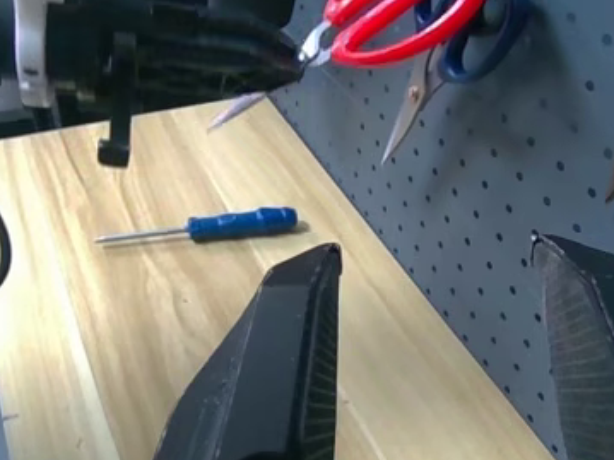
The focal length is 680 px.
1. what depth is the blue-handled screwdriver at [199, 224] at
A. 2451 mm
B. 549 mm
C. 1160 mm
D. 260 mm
B.
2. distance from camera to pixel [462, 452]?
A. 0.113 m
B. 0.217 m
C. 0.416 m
C.
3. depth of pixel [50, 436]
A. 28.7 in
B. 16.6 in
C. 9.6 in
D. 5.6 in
B.
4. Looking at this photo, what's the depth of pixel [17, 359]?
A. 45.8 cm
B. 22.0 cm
A.
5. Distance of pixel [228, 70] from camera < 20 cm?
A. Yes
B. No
B.
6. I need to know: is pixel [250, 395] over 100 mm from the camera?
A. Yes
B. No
B.
